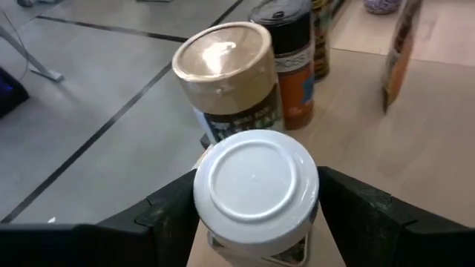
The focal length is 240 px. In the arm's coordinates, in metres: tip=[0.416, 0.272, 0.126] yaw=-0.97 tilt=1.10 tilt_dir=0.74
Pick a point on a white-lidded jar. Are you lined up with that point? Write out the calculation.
White-lidded jar: pixel (256, 188)
Going straight down, the gripper lands at: (261, 177)
Error right in the image ≈ 0.001 m
Error up in the image ≈ -0.016 m
Image right, in the arm's axes = (cos(yaw), sin(yaw)) = (cos(-0.97), sin(-0.97)) = (0.565, -0.825)
Image up, in the arm's axes = (-sin(yaw), cos(yaw)) = (0.825, 0.565)
Move = error right × image right + error up × image up = 0.001 × (0.565, -0.825) + (-0.016) × (0.825, 0.565) = (-0.013, -0.010) m
New position = tip + move = (0.416, 0.272) + (-0.013, -0.010) = (0.403, 0.262) m
Distance to move = √((-0.013)² + (-0.010)²) = 0.016 m
Lined up (within 0.02 m)? 0.016 < 0.02, so yes
